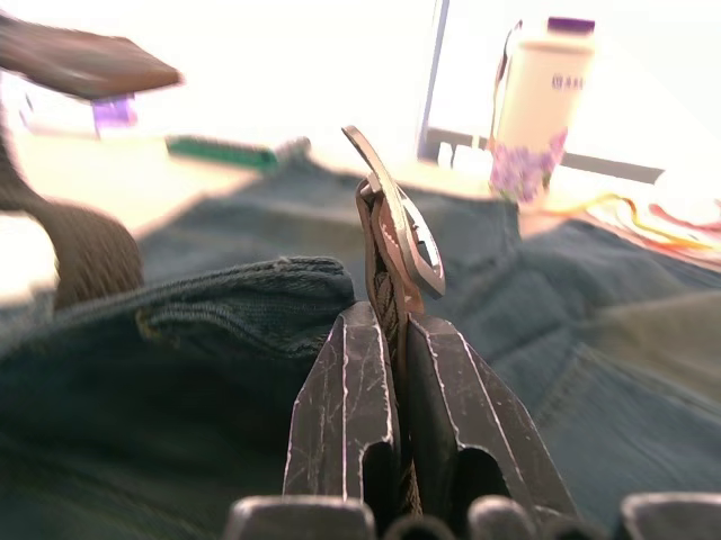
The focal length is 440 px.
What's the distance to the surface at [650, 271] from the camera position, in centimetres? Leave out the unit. 33.3
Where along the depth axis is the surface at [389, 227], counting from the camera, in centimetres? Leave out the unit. 10.9
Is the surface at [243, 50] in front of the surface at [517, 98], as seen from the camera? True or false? false
